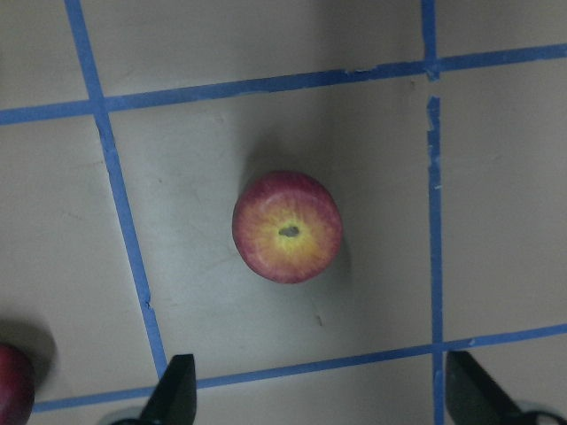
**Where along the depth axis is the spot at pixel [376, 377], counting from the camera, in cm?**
37.2

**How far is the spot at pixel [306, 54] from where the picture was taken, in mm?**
285

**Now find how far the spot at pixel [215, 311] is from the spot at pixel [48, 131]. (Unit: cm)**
18.3

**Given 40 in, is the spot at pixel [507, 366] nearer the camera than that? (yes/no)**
Yes

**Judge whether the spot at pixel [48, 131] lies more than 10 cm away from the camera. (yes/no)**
Yes

